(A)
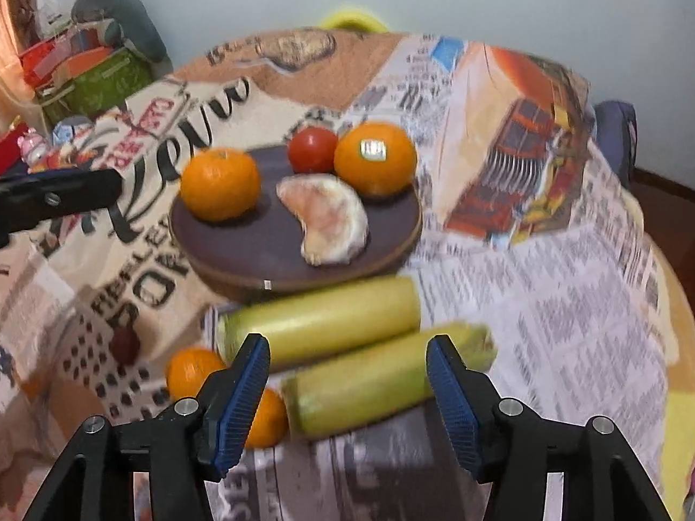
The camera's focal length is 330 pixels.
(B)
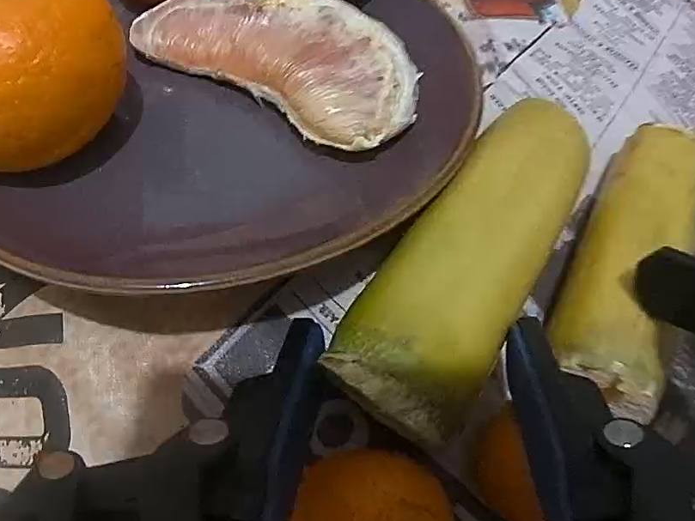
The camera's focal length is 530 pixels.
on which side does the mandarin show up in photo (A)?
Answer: left
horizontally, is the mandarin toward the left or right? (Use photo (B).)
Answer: left
